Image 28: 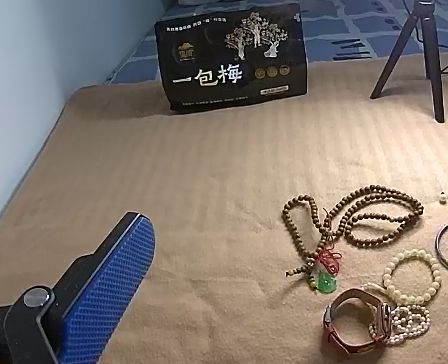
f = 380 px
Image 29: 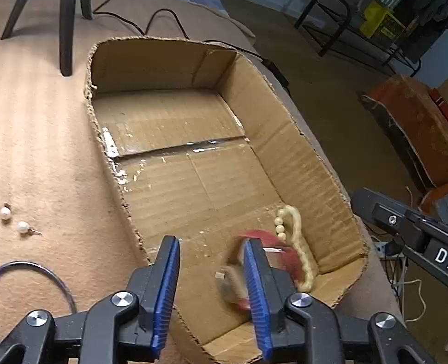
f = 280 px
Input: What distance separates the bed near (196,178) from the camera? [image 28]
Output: It's roughly 49.4 cm from the lens.
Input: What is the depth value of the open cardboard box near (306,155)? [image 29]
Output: About 26.0 cm from the camera.
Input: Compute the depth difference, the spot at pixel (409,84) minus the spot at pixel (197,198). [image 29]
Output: Close to 98.9 cm.
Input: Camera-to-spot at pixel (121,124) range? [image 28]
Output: Maybe 62.9 cm.
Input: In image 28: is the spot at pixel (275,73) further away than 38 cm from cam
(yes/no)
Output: yes
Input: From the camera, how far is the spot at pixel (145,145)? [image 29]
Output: 24.0 cm from the camera.
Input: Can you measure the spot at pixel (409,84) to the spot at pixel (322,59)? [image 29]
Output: Around 56.2 cm, point to point.
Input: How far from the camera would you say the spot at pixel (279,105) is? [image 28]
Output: About 58.8 cm.
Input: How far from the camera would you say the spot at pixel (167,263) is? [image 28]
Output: Roughly 40.0 cm from the viewpoint.
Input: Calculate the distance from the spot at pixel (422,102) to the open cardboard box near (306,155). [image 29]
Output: Around 139.1 cm.
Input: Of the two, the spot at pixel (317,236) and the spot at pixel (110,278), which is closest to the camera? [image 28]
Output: It's the spot at pixel (110,278).
